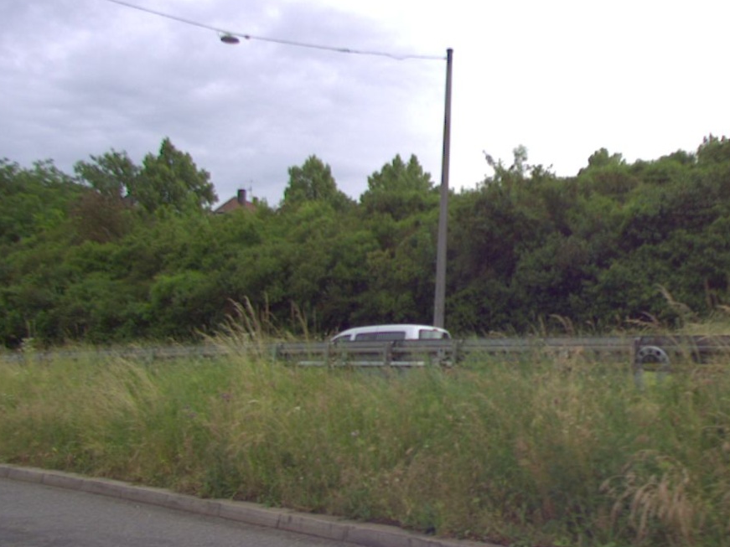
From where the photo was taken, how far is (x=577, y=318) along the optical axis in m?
27.3

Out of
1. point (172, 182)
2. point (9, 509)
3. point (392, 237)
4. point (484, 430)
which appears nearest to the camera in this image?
point (484, 430)

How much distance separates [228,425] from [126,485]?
147 cm

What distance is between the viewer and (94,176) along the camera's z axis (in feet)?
248

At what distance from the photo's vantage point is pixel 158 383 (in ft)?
43.5

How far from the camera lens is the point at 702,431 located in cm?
633

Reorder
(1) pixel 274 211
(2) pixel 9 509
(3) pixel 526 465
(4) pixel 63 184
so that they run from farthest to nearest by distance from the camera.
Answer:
1. (4) pixel 63 184
2. (1) pixel 274 211
3. (2) pixel 9 509
4. (3) pixel 526 465

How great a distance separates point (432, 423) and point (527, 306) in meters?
20.5

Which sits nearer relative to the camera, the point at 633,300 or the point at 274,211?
the point at 633,300

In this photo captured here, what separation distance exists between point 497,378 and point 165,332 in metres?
34.4

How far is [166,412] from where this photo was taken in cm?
1140

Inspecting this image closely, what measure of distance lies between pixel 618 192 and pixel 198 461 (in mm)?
25976

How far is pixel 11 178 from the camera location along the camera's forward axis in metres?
78.4

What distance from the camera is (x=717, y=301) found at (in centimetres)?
2537

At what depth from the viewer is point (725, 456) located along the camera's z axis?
6338 millimetres

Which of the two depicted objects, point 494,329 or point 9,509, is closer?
point 9,509

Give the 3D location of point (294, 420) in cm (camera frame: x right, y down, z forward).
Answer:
(-78, 163, 960)

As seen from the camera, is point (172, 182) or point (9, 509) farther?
point (172, 182)

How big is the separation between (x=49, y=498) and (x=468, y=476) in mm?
5781

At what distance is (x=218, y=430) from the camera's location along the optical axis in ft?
33.2

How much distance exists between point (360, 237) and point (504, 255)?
13508 mm

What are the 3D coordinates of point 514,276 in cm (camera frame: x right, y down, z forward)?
(537, 6, 2973)

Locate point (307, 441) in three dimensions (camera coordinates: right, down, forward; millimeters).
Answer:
(-545, 1584, 8161)
